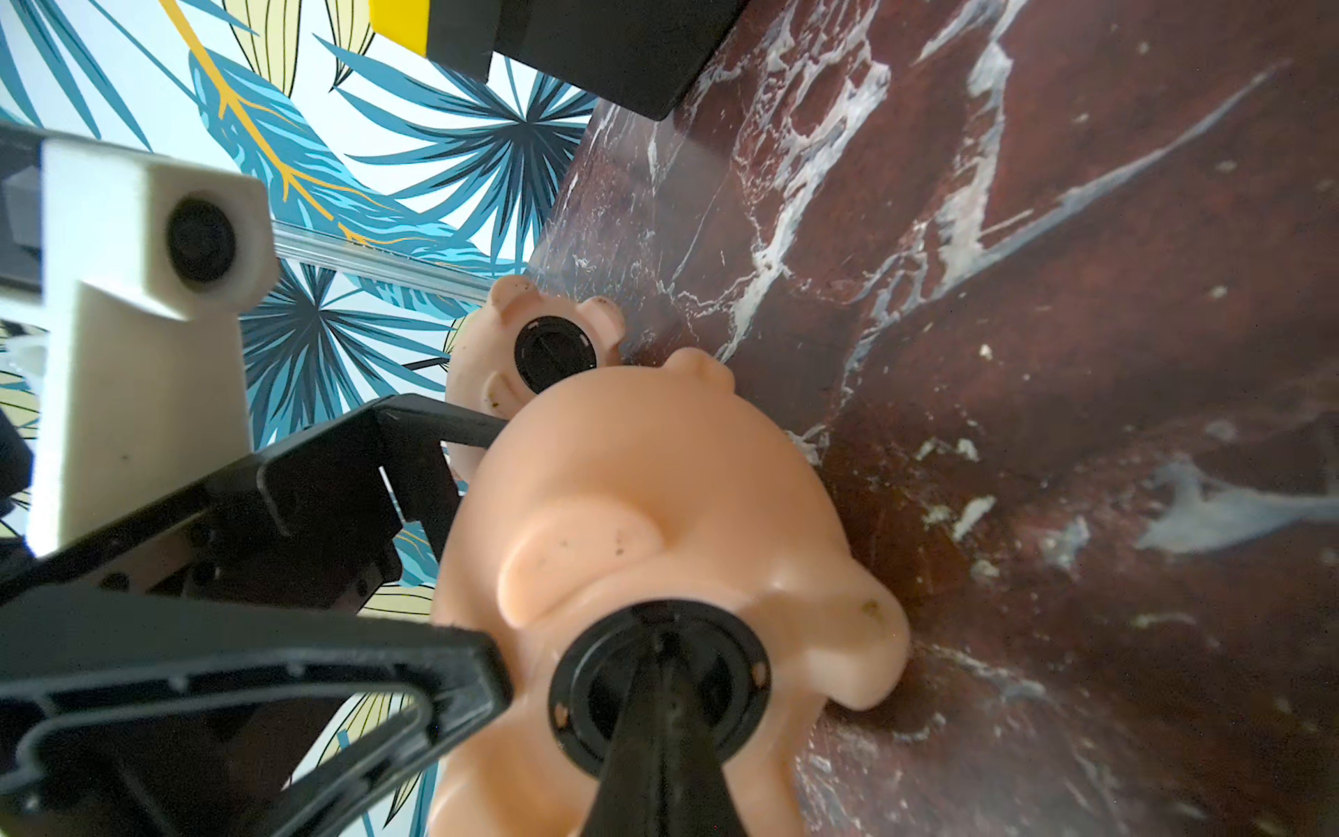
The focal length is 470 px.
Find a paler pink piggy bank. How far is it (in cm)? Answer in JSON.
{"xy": [644, 492], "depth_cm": 9.0}
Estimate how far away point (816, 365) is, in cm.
15.5
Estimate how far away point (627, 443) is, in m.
0.098
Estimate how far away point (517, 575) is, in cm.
8.2
